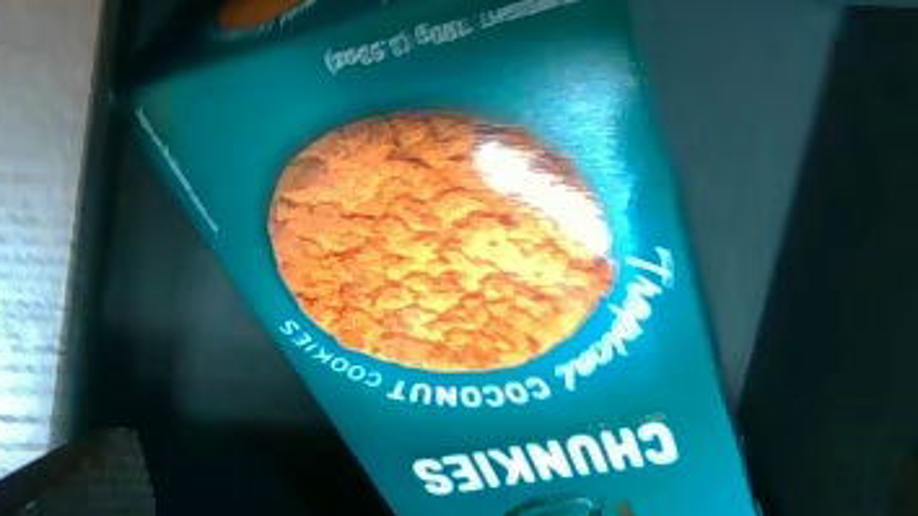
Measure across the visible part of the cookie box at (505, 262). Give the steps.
True size ≈ 7.8 cm
Edges: (260, 319), (680, 223)
Size in pixels = sqrt((680 - 260)^2 + (319 - 223)^2) = 431 px
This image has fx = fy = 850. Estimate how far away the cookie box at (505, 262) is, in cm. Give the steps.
Distance from the camera = focal length * true size / size in pixels = 850 * 7.8 / 431 = 15.4 cm
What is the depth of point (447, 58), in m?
0.128
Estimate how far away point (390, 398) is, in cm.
16.5
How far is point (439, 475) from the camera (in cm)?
17.9
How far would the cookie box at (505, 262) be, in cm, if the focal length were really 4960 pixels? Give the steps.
Distance from the camera = focal length * true size / size in pixels = 4960 * 7.8 / 431 = 89.8 cm
